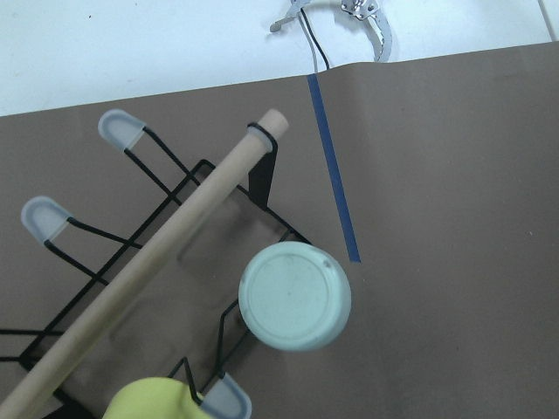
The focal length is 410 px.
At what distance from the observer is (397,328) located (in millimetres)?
375

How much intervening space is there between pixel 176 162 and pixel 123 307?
21.6 cm

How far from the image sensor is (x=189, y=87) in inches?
20.46

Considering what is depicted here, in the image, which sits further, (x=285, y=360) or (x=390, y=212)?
(x=390, y=212)

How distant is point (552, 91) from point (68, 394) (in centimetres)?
56.4

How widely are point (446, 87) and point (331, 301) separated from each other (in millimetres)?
318

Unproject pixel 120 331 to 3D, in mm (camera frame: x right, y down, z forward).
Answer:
(-136, 102, 348)

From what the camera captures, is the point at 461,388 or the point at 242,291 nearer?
the point at 242,291

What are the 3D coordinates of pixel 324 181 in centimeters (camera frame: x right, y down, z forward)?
(4.4, -3.0, 39.8)

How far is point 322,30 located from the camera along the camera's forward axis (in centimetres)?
55.4

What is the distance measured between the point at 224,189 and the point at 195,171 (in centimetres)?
18.6

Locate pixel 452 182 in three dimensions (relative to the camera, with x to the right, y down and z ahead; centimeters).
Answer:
(17.5, -3.0, 41.0)

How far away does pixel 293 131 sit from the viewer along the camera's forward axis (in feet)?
1.33

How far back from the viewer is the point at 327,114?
412 mm

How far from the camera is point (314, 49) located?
1.799 feet

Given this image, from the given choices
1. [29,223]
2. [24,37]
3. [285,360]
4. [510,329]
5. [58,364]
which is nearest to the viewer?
[58,364]

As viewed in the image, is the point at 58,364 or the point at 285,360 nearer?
the point at 58,364

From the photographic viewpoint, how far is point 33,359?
335 millimetres

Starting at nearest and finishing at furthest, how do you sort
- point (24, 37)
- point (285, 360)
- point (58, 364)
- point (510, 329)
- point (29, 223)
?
point (58, 364), point (29, 223), point (285, 360), point (510, 329), point (24, 37)

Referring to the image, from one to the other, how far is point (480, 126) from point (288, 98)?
0.20m

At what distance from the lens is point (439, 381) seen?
36.9cm

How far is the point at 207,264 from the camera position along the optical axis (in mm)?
368

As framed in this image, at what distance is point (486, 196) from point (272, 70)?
0.30 metres
